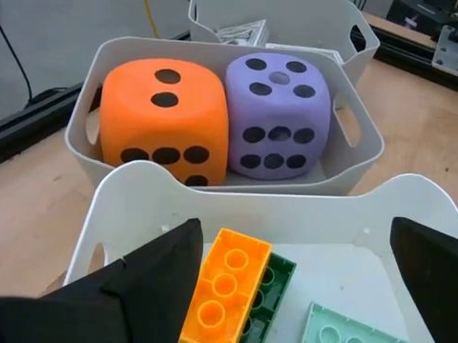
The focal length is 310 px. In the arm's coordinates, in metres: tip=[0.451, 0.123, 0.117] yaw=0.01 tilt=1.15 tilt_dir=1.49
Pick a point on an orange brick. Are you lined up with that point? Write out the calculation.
Orange brick: at (236, 262)
Where the gripper would land if lowered straight down: (255, 323)
Gap right in the picture ≈ -0.016 m
Gap up in the picture ≈ 0.022 m
Picture right, in the arm's axes = (cos(yaw), sin(yaw)) = (cos(0.01), sin(0.01)) = (1.000, 0.010)
Picture up, in the arm's axes = (-sin(yaw), cos(yaw)) = (-0.010, 1.000)
Move = gap right · picture right + gap up · picture up = -0.016 · (1.000, 0.010) + 0.022 · (-0.010, 1.000) = (-0.016, 0.022) m
Target = tip + move = (0.451, 0.123) + (-0.016, 0.022) = (0.435, 0.145) m
Length of the move = √((-0.016)² + 0.022²) = 0.027 m
Lined up (within 0.02 m)? 0.027 ≥ 0.02, so no
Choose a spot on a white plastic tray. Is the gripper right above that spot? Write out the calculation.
White plastic tray: at (326, 232)
Where the gripper would land if lowered straight down: (255, 323)
Gap right in the picture ≈ 0.051 m
Gap up in the picture ≈ 0.066 m
Picture right, in the arm's axes = (cos(yaw), sin(yaw)) = (cos(0.01), sin(0.01)) = (1.000, 0.010)
Picture up, in the arm's axes = (-sin(yaw), cos(yaw)) = (-0.010, 1.000)
Move = gap right · picture right + gap up · picture up = 0.051 · (1.000, 0.010) + 0.066 · (-0.010, 1.000) = (0.050, 0.067) m
Target = tip + move = (0.451, 0.123) + (0.050, 0.067) = (0.501, 0.190) m
Length of the move = √(0.050² + 0.067²) = 0.084 m
Lined up (within 0.02 m)? 0.084 ≥ 0.02, so no
